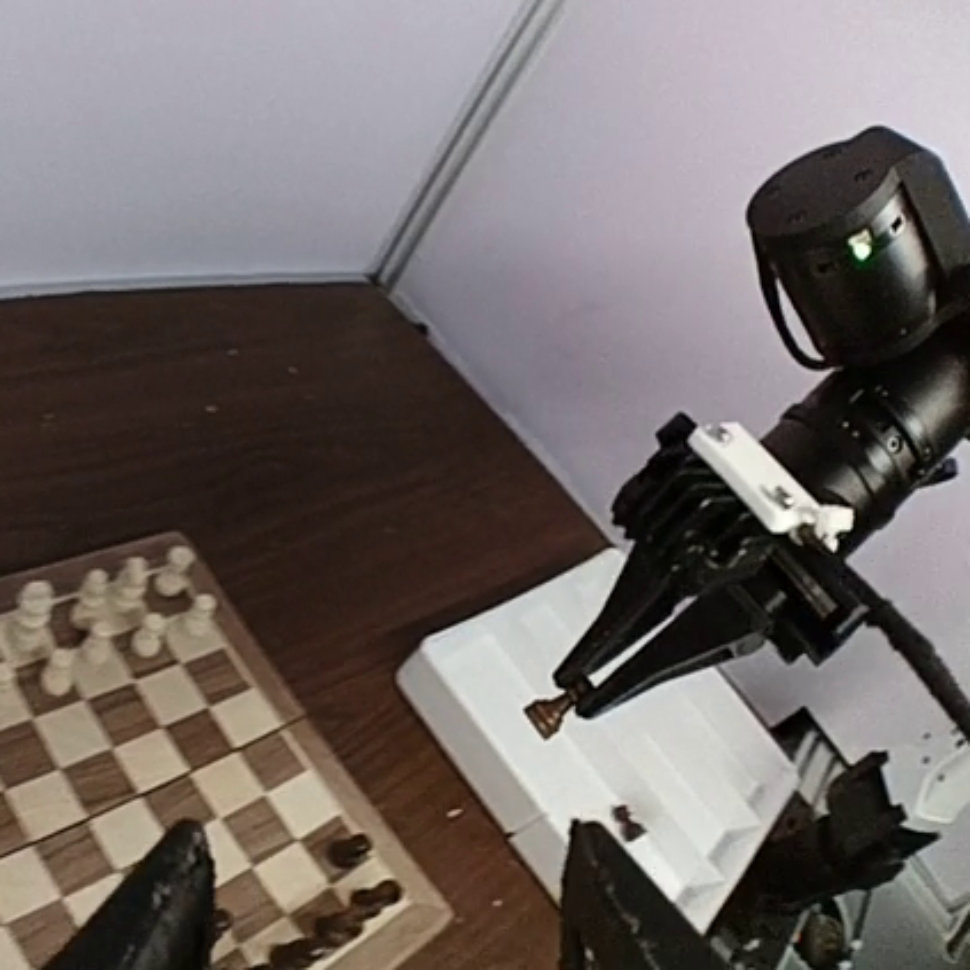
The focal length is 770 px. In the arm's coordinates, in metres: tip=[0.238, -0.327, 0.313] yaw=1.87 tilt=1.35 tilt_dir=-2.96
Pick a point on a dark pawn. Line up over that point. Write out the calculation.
Dark pawn: at (349, 851)
Where the gripper would land: below the image
Offset right in the image ≈ 0.106 m
Offset up in the image ≈ 0.118 m
Image right, in the arm's axes = (cos(yaw), sin(yaw)) = (cos(1.87), sin(1.87)) = (-0.295, 0.956)
Image up, in the arm's axes = (-sin(yaw), cos(yaw)) = (-0.956, -0.295)
Move = offset right * image right + offset up * image up = 0.106 * (-0.295, 0.956) + 0.118 * (-0.956, -0.295) = (-0.144, 0.067) m
Goal = tip + move = (0.238, -0.327) + (-0.144, 0.067) = (0.094, -0.260) m
Length of the move = sqrt((-0.144)^2 + 0.067^2) = 0.159 m
Lined up before moving (within 0.02 m)? 0.159 >= 0.02, so no
